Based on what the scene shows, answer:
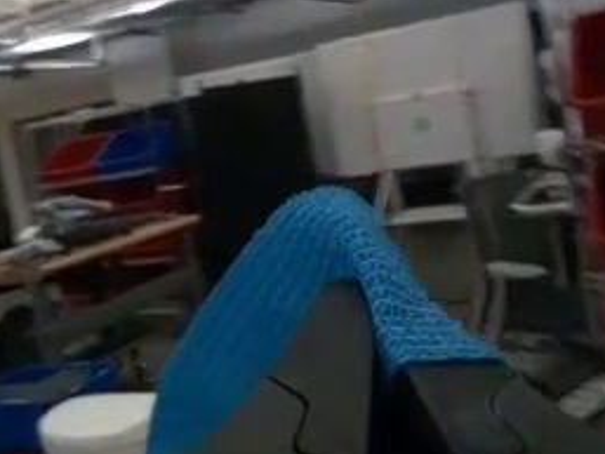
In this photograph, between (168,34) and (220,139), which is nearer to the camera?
(220,139)

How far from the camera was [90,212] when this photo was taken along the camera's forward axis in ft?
15.464

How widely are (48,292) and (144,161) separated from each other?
1949mm

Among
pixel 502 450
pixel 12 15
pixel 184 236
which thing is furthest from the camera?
pixel 12 15

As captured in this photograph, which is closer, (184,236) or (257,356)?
(257,356)

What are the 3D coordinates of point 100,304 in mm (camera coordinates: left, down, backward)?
(1039, 396, -3933)

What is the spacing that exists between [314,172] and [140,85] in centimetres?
188.8

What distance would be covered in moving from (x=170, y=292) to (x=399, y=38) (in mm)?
2500

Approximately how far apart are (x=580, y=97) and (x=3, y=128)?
5.424m

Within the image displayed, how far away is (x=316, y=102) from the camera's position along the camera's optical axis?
5.776 meters

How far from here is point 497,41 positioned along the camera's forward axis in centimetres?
522.5

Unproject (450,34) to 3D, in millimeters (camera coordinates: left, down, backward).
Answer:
(-1052, -1372, -5347)

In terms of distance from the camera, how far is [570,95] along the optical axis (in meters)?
1.859

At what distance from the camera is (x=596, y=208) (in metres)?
1.915

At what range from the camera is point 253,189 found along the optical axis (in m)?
5.315

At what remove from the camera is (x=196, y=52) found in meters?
6.296

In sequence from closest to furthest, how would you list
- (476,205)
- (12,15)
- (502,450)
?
(502,450), (476,205), (12,15)

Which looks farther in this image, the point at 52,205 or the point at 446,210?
the point at 446,210

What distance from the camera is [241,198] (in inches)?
208.59

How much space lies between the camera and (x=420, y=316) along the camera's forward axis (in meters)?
0.092

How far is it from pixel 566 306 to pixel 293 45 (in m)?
3.507

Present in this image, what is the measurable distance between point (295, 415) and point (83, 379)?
11.097 ft

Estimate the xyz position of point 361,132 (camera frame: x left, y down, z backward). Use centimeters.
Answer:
(-43.8, -70.6, -567.0)
